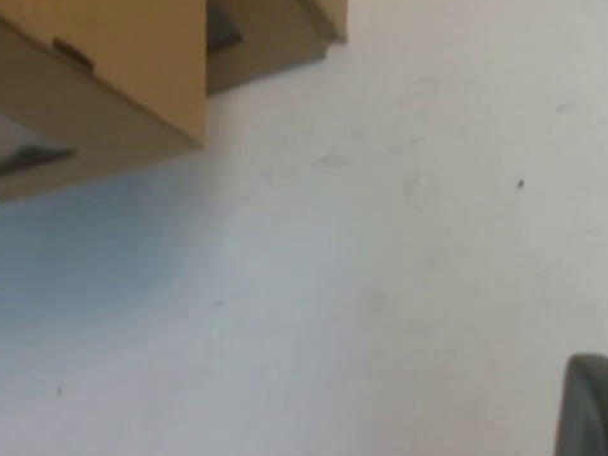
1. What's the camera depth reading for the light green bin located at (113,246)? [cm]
I don't see any light green bin in this image.
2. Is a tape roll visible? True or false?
False.
3. Looking at this photo, what's the depth of the surface at (431,187)? [cm]
41.8 cm.
4. depth of the surface at (597,37)
[cm]
41.5 cm.
5. Does the photo show a white table? True or false?
True.
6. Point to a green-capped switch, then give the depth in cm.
There isn't a green-capped switch in this view.
